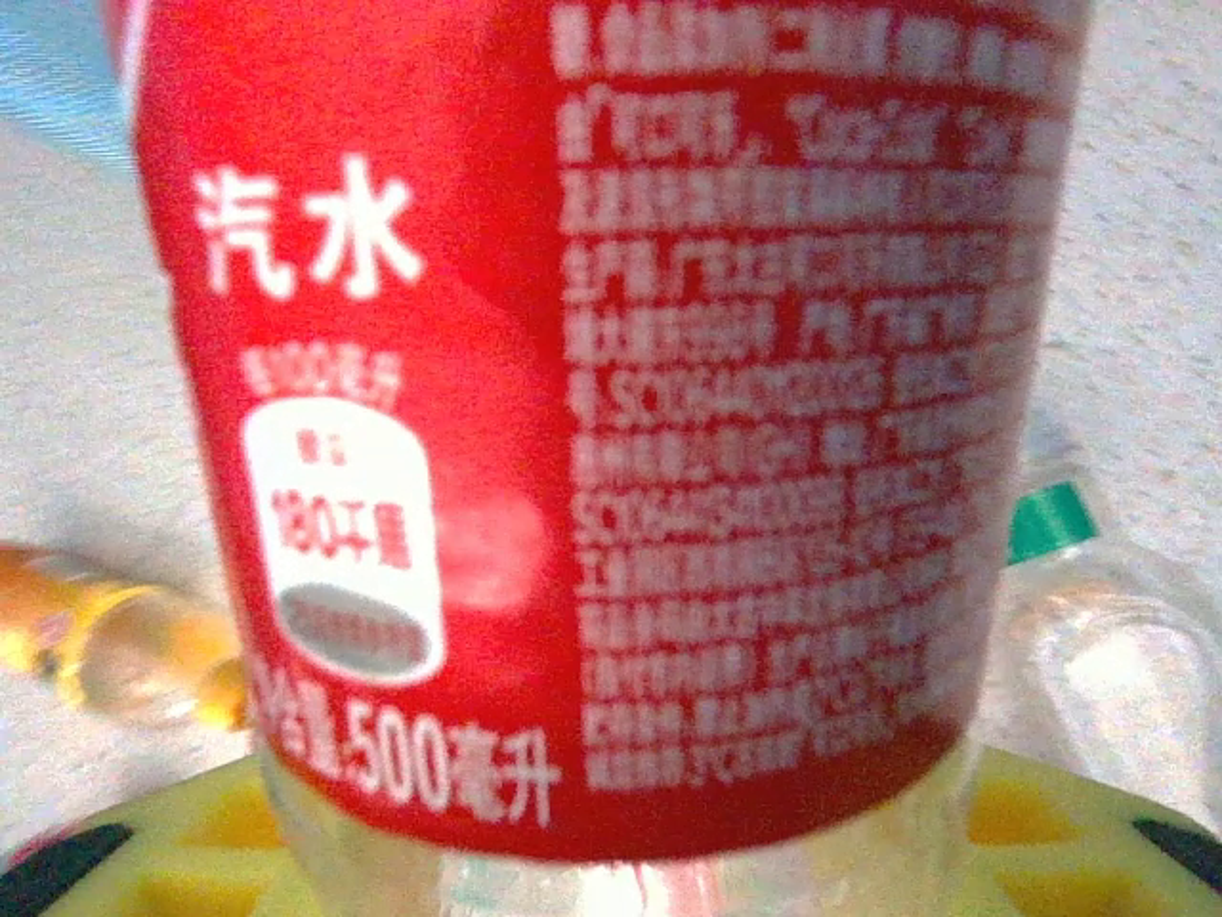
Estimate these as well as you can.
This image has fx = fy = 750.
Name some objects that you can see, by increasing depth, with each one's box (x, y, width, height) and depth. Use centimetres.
1. clear plastic bottle: [980, 428, 242, 403], 21.7 cm
2. clear plastic bottle: [0, 544, 244, 186], 35.4 cm

